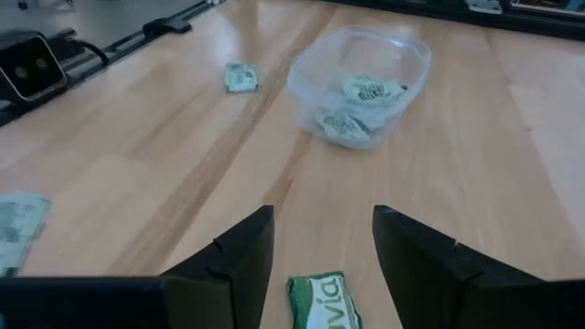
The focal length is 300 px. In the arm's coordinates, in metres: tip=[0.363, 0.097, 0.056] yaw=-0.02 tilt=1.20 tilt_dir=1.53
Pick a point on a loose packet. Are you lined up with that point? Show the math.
Loose packet: at (319, 302)
Going straight down, the gripper lands at: (309, 286)
Gap right in the picture ~ 0.005 m
Gap up in the picture ~ -0.007 m
Picture right, in the arm's axes = (cos(yaw), sin(yaw)) = (cos(-0.02), sin(-0.02)) = (1.000, -0.020)
Picture up, in the arm's axes = (-sin(yaw), cos(yaw)) = (0.020, 1.000)
Move = gap right * picture right + gap up * picture up = 0.005 * (1.000, -0.020) + (-0.007) * (0.020, 1.000) = (0.005, -0.007) m
Target = tip + move = (0.363, 0.097) + (0.005, -0.007) = (0.368, 0.090) m
Length of the move = sqrt(0.005**2 + (-0.007)**2) = 0.009 m
Lined up (within 0.02 m)? 0.009 < 0.02, so yes
